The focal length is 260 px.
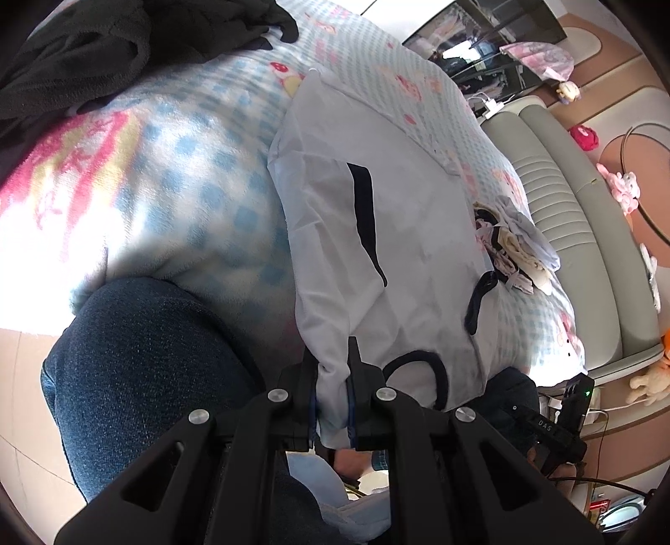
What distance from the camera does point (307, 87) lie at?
0.291m

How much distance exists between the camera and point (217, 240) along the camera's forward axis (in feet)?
0.495

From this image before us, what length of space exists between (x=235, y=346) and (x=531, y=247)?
1.822 ft

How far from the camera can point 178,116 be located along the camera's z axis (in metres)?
0.137

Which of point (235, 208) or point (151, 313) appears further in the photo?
point (235, 208)

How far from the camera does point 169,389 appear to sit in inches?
3.53

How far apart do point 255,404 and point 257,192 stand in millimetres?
143

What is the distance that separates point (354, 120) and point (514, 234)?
1.191 feet

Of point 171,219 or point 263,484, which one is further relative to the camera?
point 171,219

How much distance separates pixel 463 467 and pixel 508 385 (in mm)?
409

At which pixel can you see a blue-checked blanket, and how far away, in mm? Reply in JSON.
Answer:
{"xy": [176, 180], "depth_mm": 133}

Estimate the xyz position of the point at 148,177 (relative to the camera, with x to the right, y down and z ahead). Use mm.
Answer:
(-109, -61, 119)

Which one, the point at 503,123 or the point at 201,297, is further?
the point at 503,123

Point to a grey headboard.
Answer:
[586,218]

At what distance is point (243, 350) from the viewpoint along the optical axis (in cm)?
15.2

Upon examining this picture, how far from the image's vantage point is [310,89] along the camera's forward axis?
11.57 inches

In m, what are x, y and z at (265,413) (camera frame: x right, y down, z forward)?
(-0.019, 0.040, 0.068)

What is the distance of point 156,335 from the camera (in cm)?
9.8

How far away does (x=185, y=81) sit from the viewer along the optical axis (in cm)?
17.0
